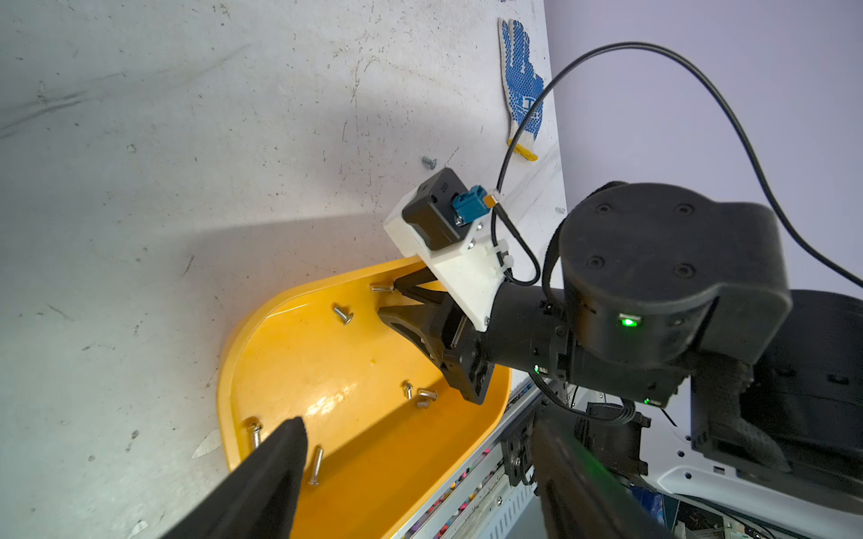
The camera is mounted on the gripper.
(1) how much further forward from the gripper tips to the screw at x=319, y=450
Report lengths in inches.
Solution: Still 3.4 inches.
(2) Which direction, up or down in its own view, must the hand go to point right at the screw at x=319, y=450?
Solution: Head down to aim at the screw at x=319, y=450.
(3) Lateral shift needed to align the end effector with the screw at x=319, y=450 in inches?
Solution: Estimate: 3.2 inches to the left.
